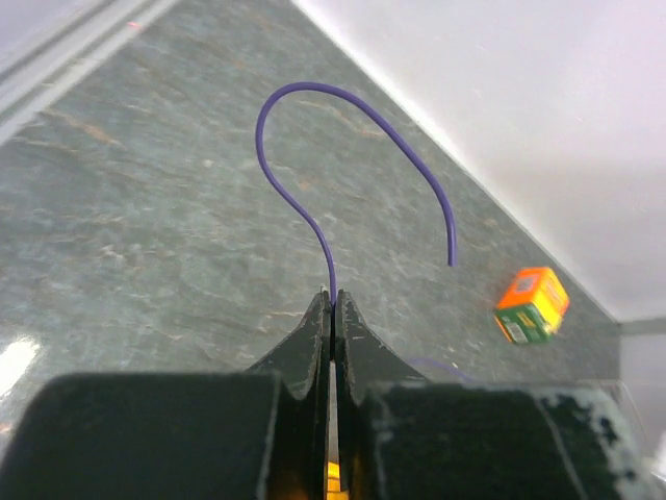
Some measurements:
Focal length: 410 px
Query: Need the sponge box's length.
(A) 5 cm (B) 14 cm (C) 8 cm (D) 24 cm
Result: (B)
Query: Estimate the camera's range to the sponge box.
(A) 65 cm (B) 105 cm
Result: (A)
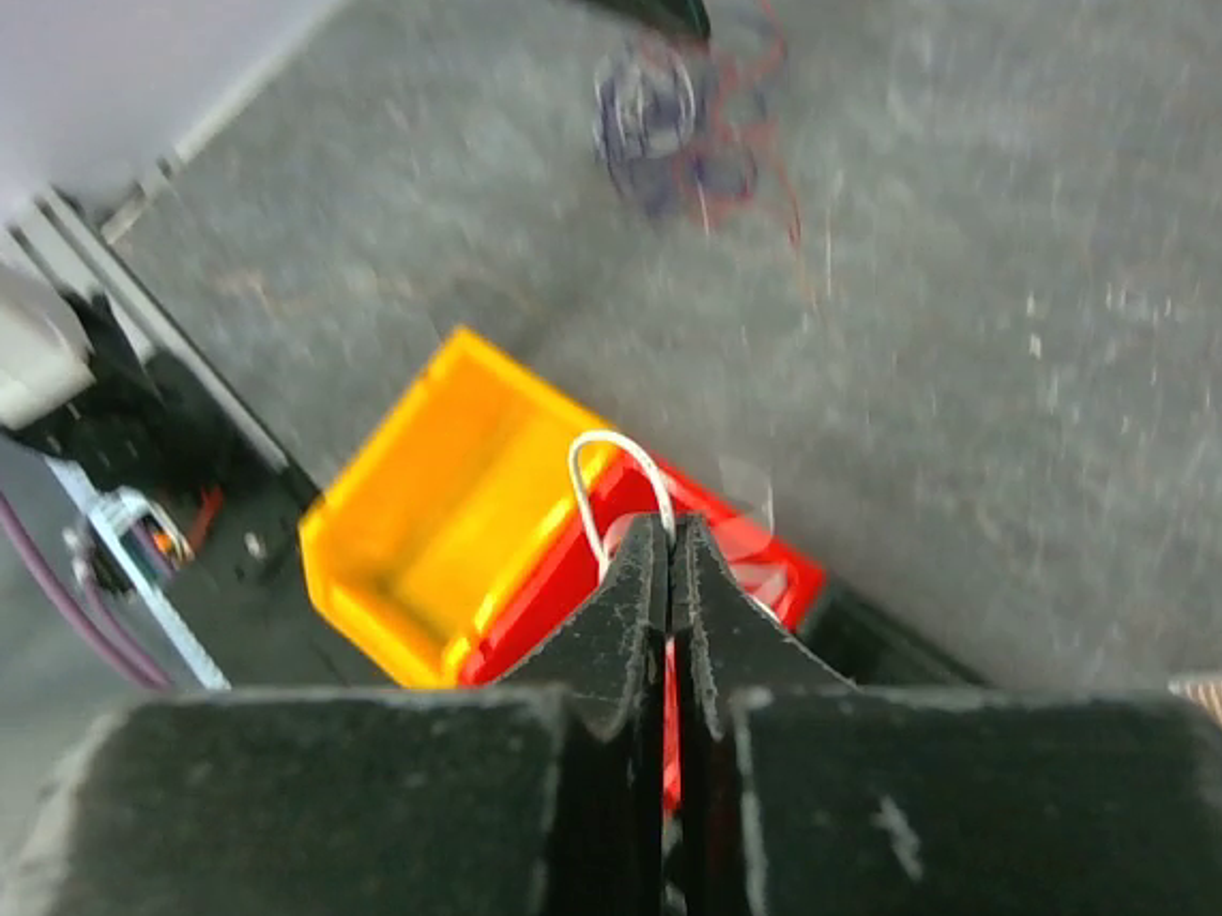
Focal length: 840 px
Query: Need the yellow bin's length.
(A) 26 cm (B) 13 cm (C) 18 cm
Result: (C)
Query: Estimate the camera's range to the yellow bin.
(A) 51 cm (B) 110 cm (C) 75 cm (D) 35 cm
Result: (A)
